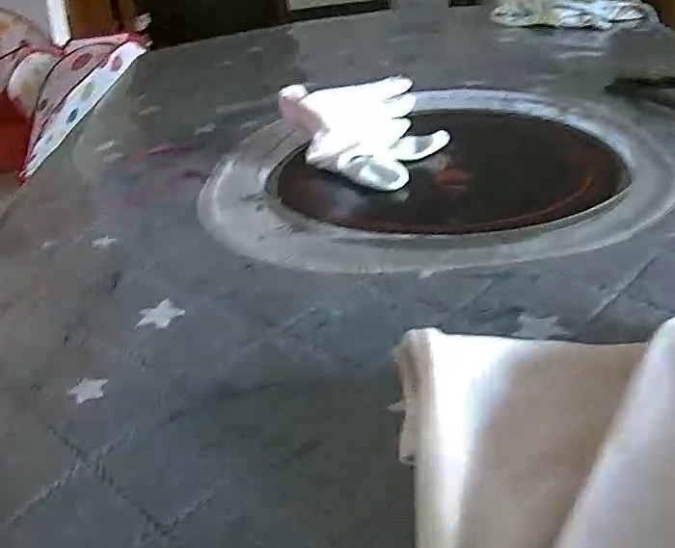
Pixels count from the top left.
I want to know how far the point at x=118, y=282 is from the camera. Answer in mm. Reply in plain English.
Roughly 388 millimetres.
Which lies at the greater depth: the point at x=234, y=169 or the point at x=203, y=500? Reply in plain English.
The point at x=234, y=169 is the farther one.
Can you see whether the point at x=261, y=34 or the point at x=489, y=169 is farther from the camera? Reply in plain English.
the point at x=261, y=34
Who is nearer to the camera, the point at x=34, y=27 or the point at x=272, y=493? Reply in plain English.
The point at x=272, y=493 is the nearer one.
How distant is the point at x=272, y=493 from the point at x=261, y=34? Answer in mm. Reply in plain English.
828 millimetres or so.
